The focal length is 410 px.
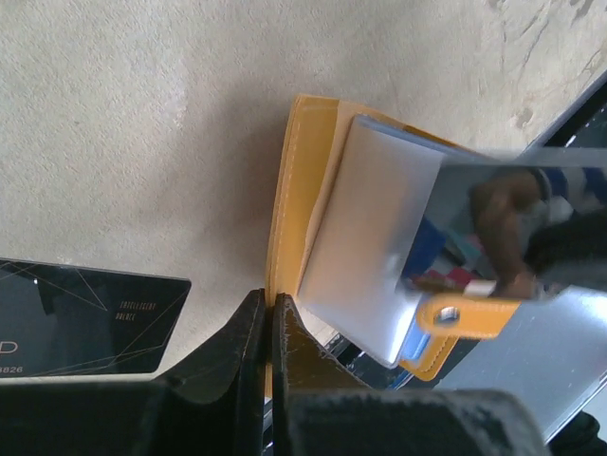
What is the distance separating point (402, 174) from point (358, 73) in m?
0.05

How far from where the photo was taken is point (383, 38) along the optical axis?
0.17 meters

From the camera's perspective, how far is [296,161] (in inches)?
5.94

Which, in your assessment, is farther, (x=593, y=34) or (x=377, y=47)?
(x=593, y=34)

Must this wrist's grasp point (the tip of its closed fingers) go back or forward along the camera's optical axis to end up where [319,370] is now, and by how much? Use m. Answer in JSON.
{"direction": "back", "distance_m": 0.069}

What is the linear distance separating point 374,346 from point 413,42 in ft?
0.44

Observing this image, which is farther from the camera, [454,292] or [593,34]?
[593,34]

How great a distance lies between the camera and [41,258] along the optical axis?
14.3cm

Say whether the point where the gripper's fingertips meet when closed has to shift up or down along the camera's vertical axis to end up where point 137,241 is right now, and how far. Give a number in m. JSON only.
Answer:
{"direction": "up", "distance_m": 0.020}

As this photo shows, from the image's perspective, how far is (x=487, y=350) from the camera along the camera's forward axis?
0.36m

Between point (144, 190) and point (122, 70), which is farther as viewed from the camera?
point (144, 190)

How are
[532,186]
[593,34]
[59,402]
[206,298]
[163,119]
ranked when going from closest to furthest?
[59,402] → [532,186] → [163,119] → [206,298] → [593,34]

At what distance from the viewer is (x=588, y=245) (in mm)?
102

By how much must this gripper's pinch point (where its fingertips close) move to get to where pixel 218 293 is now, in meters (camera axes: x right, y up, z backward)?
(-0.028, -0.005, -0.043)

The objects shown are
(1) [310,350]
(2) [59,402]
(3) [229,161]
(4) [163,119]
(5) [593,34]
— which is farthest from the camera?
(5) [593,34]

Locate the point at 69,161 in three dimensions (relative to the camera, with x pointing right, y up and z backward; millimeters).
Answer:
(-78, 22, -133)

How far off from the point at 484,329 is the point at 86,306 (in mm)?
157

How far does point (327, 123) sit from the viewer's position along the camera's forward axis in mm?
160

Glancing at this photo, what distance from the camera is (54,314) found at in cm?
15.4

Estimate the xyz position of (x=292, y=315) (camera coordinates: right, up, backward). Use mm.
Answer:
(-3, -24, -114)

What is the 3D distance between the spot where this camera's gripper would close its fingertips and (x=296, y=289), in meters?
0.04

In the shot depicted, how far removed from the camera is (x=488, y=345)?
354 mm

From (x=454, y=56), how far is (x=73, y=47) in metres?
0.16

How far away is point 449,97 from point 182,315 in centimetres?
16.7

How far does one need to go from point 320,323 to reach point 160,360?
9.1 cm

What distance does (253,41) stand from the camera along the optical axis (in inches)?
5.69

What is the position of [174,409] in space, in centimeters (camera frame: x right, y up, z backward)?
(-1.2, -1.7, -3.8)
